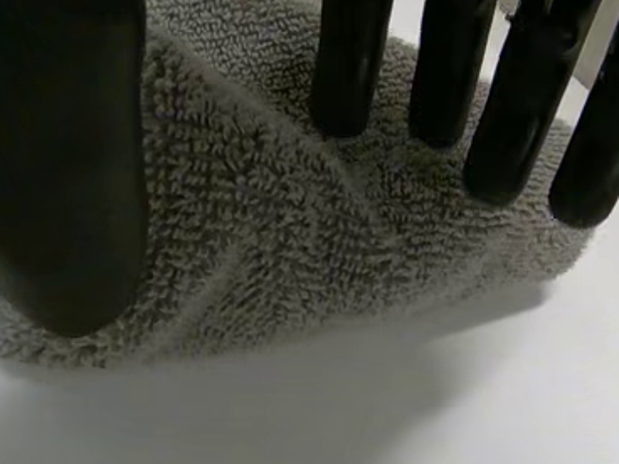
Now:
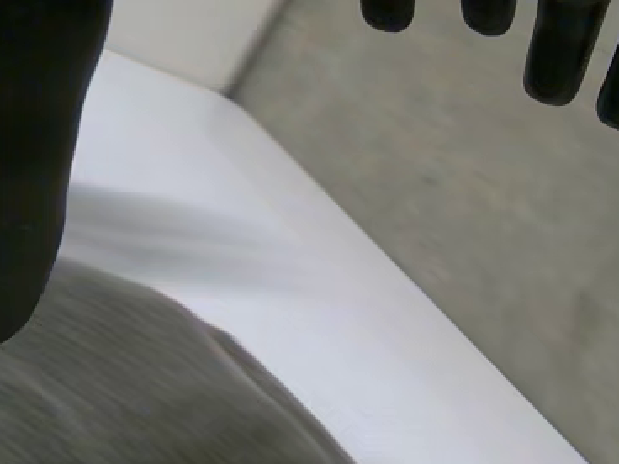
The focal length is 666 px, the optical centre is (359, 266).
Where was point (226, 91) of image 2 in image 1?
out of view
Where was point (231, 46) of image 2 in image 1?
out of view
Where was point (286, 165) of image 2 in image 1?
out of view
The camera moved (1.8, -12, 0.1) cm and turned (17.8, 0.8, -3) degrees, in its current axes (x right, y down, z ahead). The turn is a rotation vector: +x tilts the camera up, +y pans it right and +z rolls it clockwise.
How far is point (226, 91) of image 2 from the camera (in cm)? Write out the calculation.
Same point in image 1: out of view, so can't triangulate
Depth: about 96.9 cm
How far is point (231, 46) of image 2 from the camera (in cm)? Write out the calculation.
Same point in image 1: out of view, so can't triangulate
Depth: about 92.6 cm
